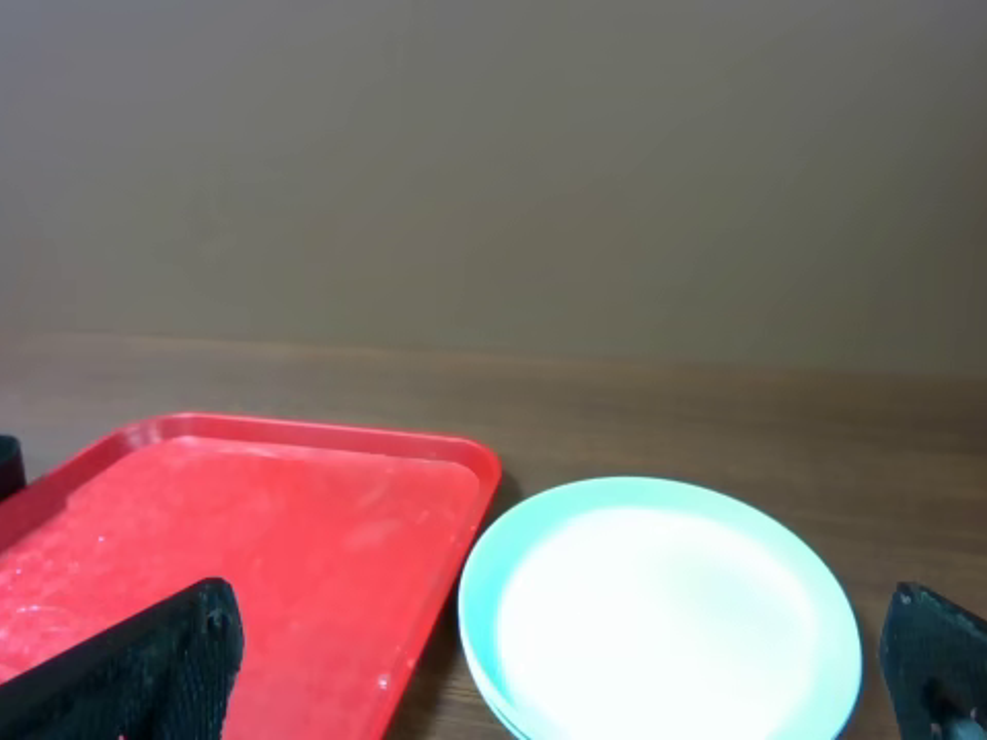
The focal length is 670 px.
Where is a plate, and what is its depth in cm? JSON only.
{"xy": [656, 619], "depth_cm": 32.6}
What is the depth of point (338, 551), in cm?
38.0
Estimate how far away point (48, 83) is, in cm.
60.8
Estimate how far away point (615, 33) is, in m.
0.519
